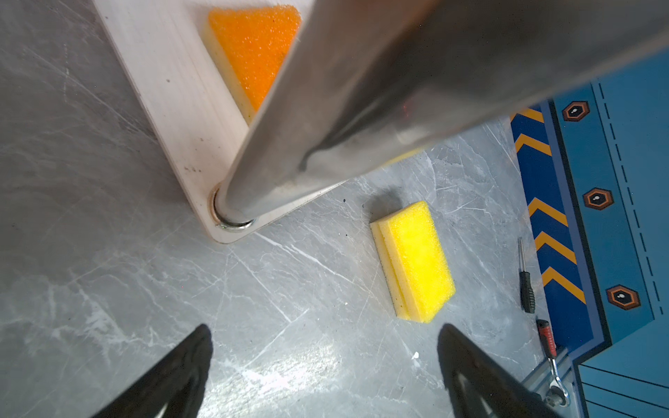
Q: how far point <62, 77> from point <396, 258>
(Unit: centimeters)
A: around 31.6 cm
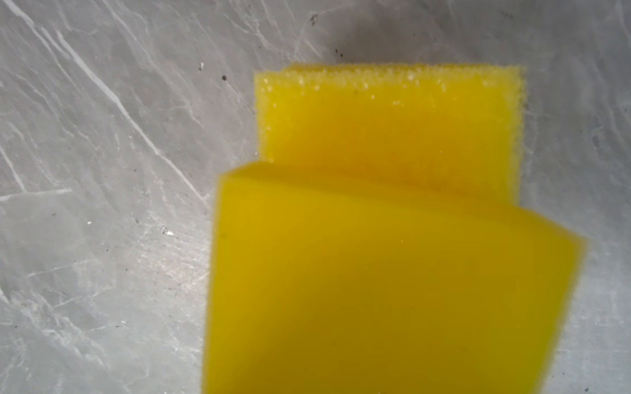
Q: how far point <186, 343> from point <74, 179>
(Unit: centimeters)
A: around 8.6 cm
